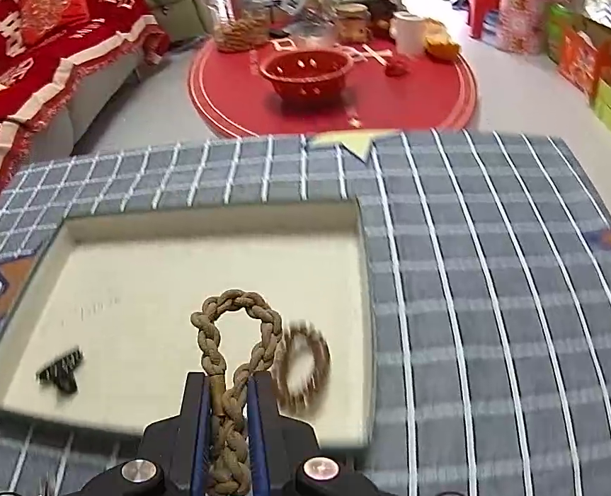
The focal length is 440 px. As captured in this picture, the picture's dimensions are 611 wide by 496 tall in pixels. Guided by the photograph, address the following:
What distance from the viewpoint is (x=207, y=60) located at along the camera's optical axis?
1.08 m

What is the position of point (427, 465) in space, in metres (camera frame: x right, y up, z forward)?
(0.081, -0.131, 0.239)

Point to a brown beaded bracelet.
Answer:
(302,361)

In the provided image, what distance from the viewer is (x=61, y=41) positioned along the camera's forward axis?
58.81 inches

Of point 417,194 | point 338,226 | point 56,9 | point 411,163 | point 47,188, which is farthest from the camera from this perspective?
point 56,9

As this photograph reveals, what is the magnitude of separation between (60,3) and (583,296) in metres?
2.31

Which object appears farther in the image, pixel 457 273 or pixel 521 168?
pixel 521 168

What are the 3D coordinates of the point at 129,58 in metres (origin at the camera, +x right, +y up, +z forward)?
(-0.827, 0.958, 1.882)

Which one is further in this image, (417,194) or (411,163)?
(411,163)

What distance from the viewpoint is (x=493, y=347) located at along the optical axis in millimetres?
294

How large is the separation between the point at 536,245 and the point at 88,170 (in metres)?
0.53

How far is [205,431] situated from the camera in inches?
3.52

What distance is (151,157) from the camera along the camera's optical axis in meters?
0.52

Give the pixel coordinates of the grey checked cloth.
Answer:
(520, 325)

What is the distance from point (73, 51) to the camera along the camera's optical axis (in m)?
1.42

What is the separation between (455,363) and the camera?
0.945 feet

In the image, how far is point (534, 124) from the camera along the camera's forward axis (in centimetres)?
156.4

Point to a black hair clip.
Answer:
[61,366]

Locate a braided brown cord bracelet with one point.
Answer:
(237, 318)

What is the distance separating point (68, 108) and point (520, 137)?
4.729 feet

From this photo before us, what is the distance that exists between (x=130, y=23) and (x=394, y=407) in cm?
214.2
